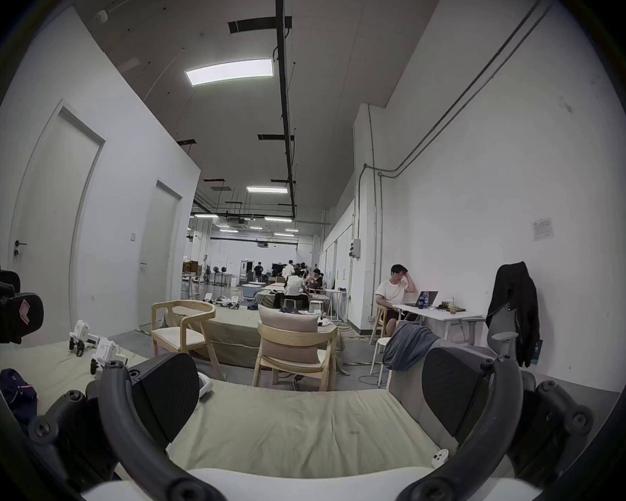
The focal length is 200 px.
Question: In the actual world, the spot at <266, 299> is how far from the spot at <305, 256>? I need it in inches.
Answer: Around 126.7 inches, point to point.

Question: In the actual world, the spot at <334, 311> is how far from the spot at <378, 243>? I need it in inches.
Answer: Around 104.4 inches, point to point.

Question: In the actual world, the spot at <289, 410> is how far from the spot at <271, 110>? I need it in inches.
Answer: Around 233.4 inches, point to point.

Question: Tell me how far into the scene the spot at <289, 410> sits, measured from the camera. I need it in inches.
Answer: That's 26.0 inches.

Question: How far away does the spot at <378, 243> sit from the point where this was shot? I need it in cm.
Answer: Roughly 365.9 centimeters.

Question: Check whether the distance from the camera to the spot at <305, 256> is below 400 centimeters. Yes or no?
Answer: no

